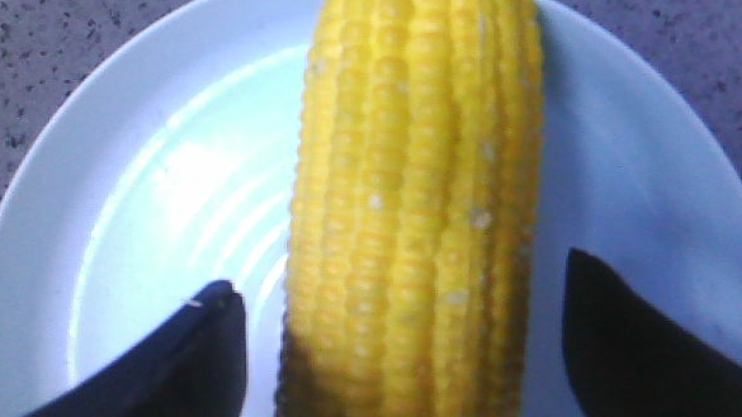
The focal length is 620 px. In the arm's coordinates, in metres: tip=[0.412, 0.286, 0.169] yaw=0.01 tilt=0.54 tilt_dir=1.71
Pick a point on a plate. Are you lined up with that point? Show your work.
Plate: pixel (151, 190)
Where the gripper would land: (412, 321)
Gap right in the image ≈ -0.071 m
Gap up in the image ≈ 0.031 m
Image right, in the arm's axes = (cos(yaw), sin(yaw)) = (cos(0.01), sin(0.01)) = (1.000, 0.010)
Image up, in the arm's axes = (-sin(yaw), cos(yaw)) = (-0.010, 1.000)
Move = gap right × image right + gap up × image up = -0.071 × (1.000, 0.010) + 0.031 × (-0.010, 1.000) = (-0.071, 0.030) m
New position = tip + move = (0.412, 0.286) + (-0.071, 0.030) = (0.341, 0.316) m
Distance to move = √((-0.071)² + 0.030²) = 0.077 m
Lined up (within 0.02 m)? 0.077 ≥ 0.02, so no
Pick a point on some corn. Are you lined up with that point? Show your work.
Corn: pixel (416, 190)
Where the gripper would land: (412, 321)
Gap right in the image ≈ 0.002 m
Gap up in the image ≈ 0.023 m
Image right, in the arm's axes = (cos(yaw), sin(yaw)) = (cos(0.01), sin(0.01)) = (1.000, 0.010)
Image up, in the arm's axes = (-sin(yaw), cos(yaw)) = (-0.010, 1.000)
Move = gap right × image right + gap up × image up = 0.002 × (1.000, 0.010) + 0.023 × (-0.010, 1.000) = (0.002, 0.023) m
New position = tip + move = (0.412, 0.286) + (0.002, 0.023) = (0.414, 0.309) m
Distance to move = √(0.002² + 0.023²) = 0.023 m
Lined up (within 0.02 m)? 0.023 ≥ 0.02, so no
